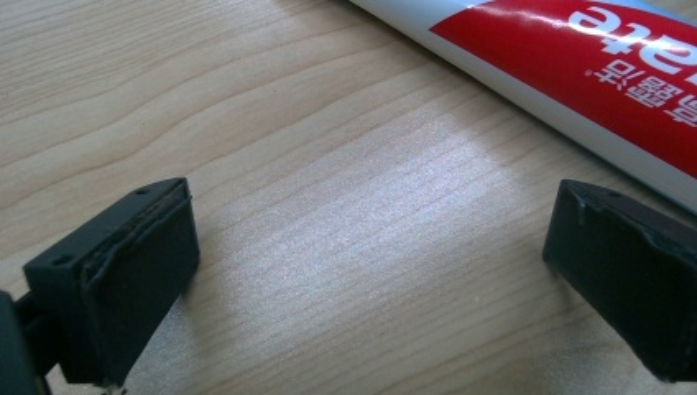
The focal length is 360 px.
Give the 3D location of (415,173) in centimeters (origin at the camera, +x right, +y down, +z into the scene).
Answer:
(2.0, -0.7, 10.9)

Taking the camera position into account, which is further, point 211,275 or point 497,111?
point 497,111

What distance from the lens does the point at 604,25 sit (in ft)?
0.295

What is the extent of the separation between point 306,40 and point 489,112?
0.069 m

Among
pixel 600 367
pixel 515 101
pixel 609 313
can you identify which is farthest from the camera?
pixel 515 101

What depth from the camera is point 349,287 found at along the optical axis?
96 mm

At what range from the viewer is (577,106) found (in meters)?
0.097

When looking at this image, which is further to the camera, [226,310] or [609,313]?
[226,310]

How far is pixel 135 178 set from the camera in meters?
0.106

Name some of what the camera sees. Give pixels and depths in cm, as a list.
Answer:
- toothpaste tube [567, 58]: 9.4 cm

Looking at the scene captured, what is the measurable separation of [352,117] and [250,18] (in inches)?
2.25

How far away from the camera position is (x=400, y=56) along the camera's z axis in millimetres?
126

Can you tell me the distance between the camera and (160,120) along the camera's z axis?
114mm

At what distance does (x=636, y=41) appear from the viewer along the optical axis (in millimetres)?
87

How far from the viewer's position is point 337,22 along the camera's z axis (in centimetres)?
13.1

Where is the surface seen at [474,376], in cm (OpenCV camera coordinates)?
(3.1, 4.5, 8.9)

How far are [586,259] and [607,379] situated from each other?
4.2cm

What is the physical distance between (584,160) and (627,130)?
20mm
